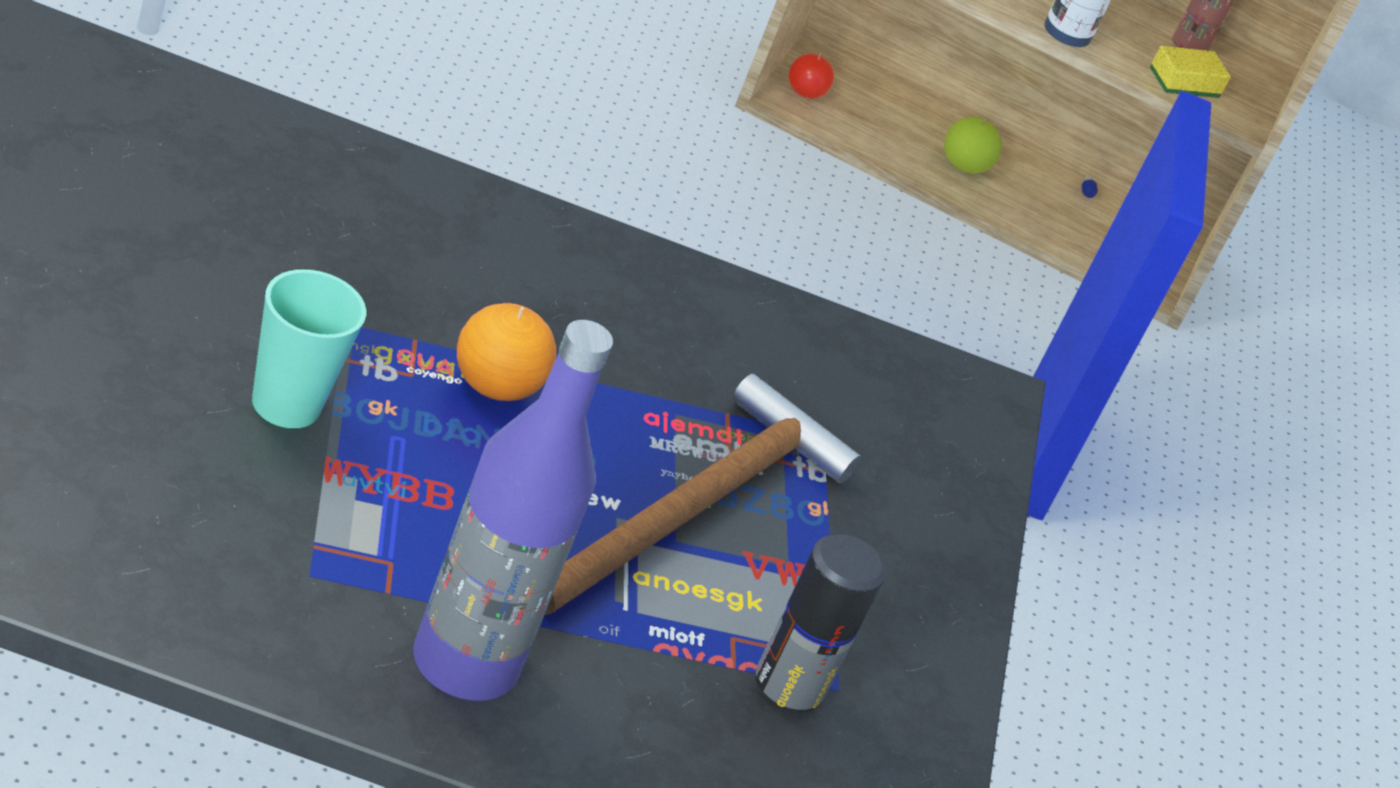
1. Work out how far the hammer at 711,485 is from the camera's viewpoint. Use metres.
about 2.11 m
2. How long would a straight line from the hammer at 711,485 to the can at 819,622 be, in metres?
about 0.21 m
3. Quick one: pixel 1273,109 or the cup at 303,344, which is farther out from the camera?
pixel 1273,109
